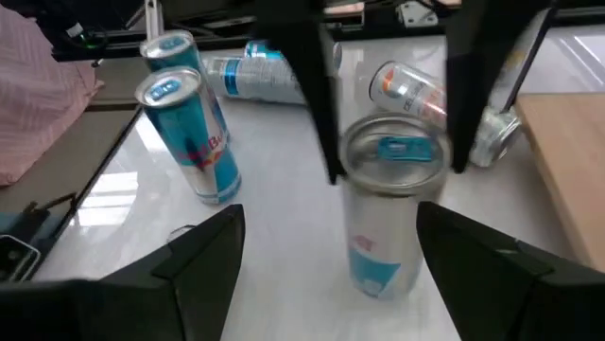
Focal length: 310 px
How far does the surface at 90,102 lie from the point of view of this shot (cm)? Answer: ~206.6 cm
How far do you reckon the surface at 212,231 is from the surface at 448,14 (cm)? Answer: ~56.9 cm
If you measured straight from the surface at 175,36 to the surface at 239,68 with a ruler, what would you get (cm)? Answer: ~10.9 cm
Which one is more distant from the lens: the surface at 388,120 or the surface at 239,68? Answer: The surface at 239,68
